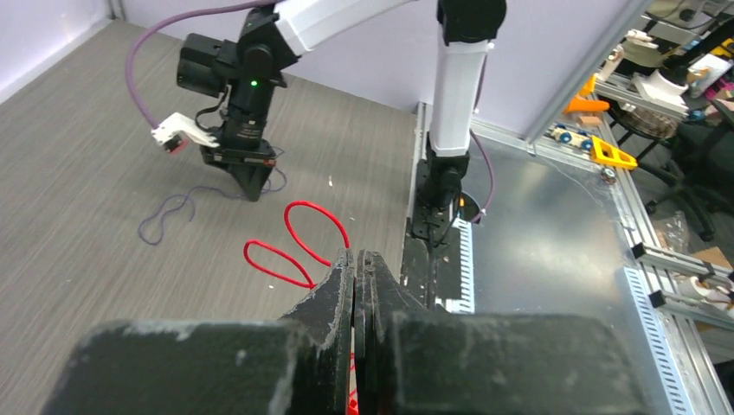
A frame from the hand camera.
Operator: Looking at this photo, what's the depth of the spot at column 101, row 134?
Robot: 62.7 centimeters.
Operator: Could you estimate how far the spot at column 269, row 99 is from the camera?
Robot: 50.8 centimeters.
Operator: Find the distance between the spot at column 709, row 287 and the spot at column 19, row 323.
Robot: 117.2 centimeters.
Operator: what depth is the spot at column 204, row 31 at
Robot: 85.5 centimeters.
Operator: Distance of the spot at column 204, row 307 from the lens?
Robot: 50.2 centimeters.
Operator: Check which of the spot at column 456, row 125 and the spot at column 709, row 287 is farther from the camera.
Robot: The spot at column 709, row 287.
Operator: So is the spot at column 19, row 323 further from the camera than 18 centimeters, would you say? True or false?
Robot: True.
